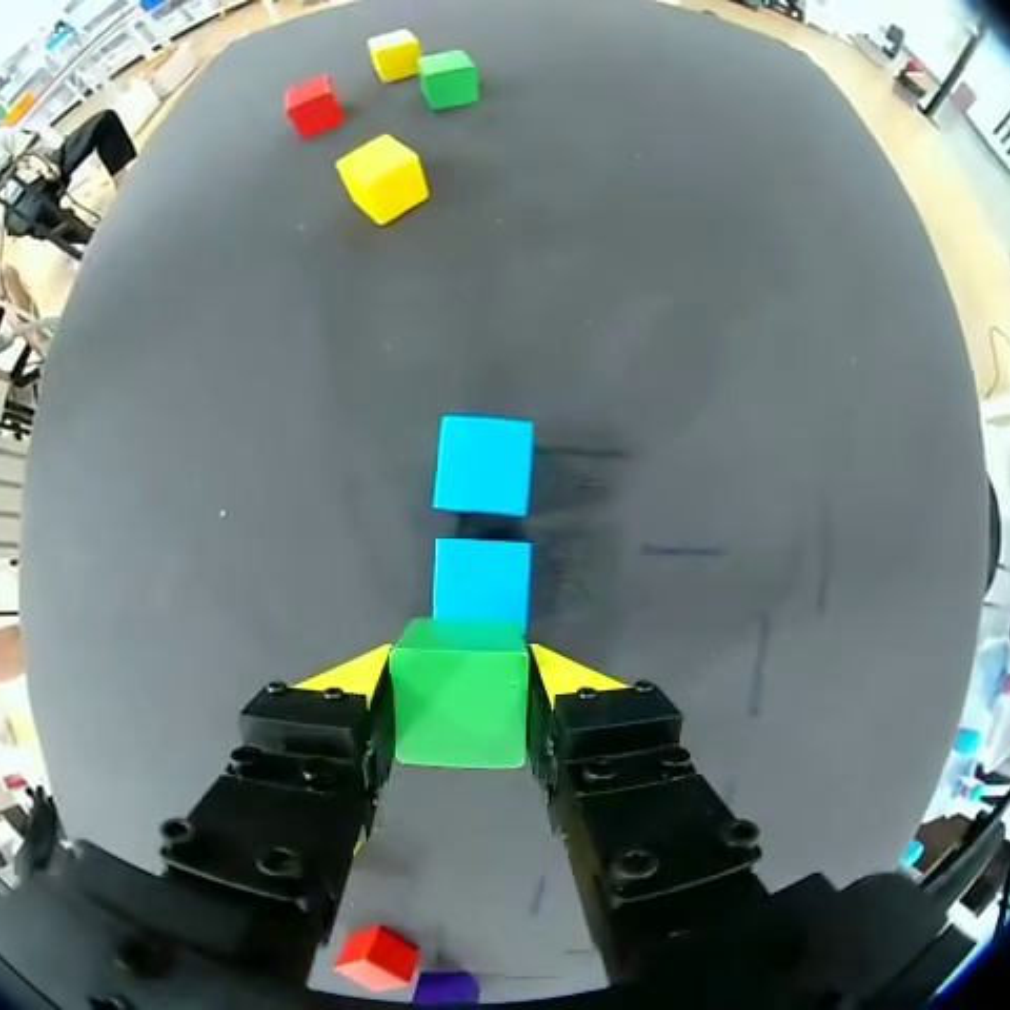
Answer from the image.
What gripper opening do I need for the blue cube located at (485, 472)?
2.9 centimetres

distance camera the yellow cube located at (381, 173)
15.8 centimetres

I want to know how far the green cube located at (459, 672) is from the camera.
9.0 centimetres

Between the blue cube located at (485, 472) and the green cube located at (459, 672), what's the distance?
6.8 centimetres

